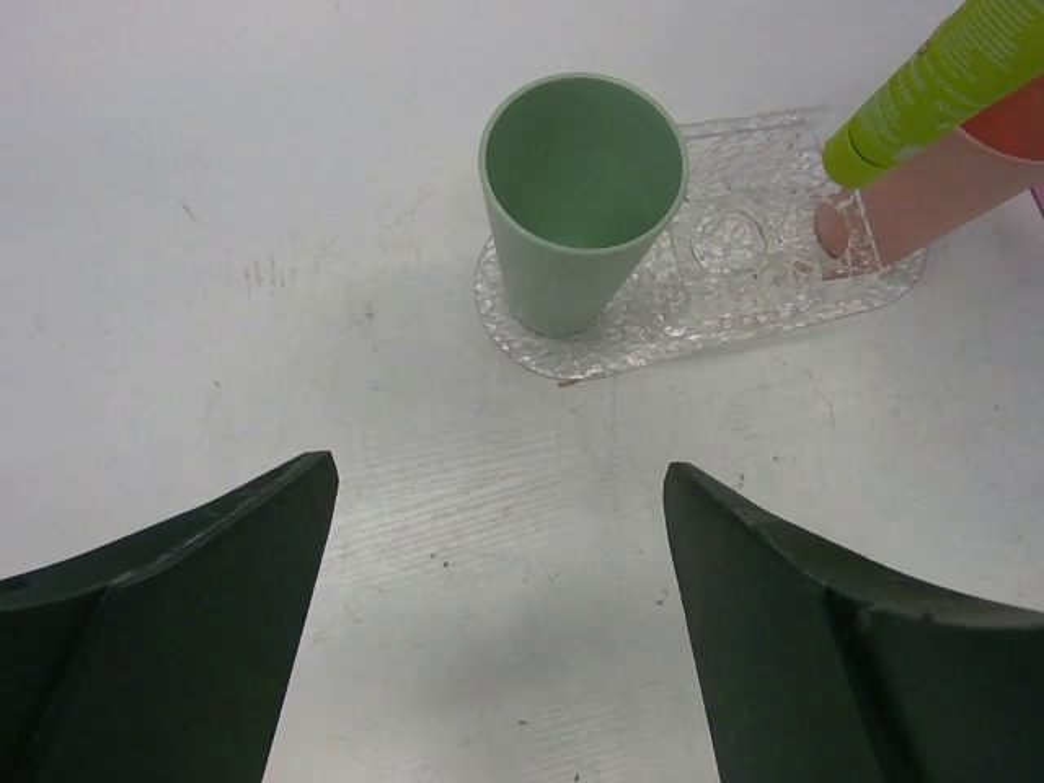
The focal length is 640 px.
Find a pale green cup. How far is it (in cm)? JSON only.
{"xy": [581, 155], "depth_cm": 31.4}
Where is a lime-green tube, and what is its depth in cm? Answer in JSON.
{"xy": [984, 53], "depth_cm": 21.3}
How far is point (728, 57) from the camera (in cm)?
43.9
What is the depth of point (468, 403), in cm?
37.1
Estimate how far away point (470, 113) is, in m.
0.419
